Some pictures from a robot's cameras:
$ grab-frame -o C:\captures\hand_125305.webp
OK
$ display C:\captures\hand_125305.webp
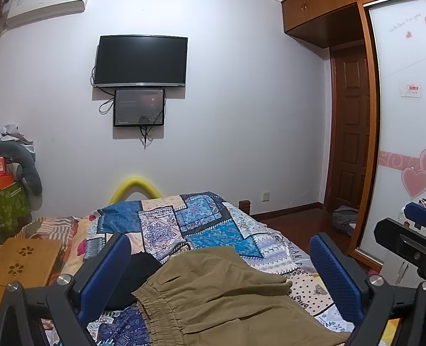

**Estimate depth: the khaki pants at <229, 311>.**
14.1 inches

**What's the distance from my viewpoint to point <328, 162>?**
91.7 inches

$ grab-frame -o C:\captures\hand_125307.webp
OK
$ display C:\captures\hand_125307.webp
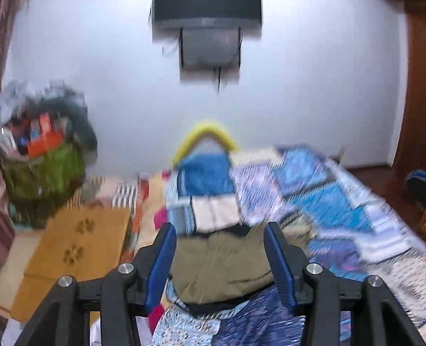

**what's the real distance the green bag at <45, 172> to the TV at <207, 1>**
59.6 inches

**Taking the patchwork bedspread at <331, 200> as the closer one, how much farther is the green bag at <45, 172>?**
15.1 inches

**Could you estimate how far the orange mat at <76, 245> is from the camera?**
21.5 inches

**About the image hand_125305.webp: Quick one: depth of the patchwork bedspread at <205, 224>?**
35.9 inches

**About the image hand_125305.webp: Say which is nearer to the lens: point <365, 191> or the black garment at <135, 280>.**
the black garment at <135, 280>

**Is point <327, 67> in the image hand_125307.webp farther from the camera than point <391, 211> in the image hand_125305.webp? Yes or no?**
yes

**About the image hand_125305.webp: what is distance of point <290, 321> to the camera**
12.8 inches

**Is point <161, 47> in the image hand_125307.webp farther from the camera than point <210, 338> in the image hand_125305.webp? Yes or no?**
yes

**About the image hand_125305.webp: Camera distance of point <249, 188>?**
81.7 inches

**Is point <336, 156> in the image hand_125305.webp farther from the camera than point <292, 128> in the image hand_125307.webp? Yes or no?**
yes

